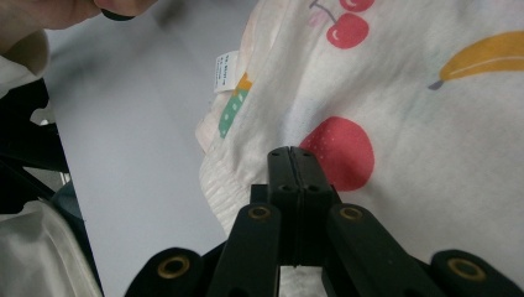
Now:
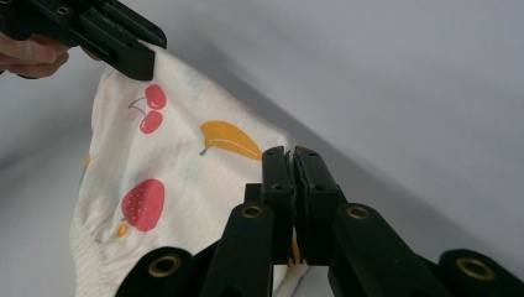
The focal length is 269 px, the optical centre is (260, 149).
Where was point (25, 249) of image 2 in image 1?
[116, 119]
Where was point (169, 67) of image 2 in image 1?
out of view
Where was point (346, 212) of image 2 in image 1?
on the gripper
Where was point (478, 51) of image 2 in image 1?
out of view
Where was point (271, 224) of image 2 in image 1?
on the gripper
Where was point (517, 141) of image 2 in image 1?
out of view
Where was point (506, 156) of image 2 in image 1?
out of view
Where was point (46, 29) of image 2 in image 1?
moved
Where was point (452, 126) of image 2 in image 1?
out of view
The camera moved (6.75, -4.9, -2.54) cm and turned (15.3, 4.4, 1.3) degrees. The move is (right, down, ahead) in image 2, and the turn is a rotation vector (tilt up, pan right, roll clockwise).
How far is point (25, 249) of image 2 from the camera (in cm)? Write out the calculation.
Match in image 1: (116, 119)
Lens distortion: small
With the camera's turn undone = (116, 119) rotated by (-15.3, -4.4, -1.3) degrees = (87, 195)
Parallax in x = 87 - 25 = 62 px
Pixels from centre = 87 - 260 = -173 px
Depth = (focal length * move right - pixels from centre * move ahead) / parallax = (269 * 6.75 - (-173) * (-2.54)) / 62 = (1815.75 - 439.42) / 62 = 1376.33 / 62 = 22.2 cm
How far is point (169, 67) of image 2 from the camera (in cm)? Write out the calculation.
Match in image 1: out of view, so can't triangulate
Depth ~ 15.0 cm
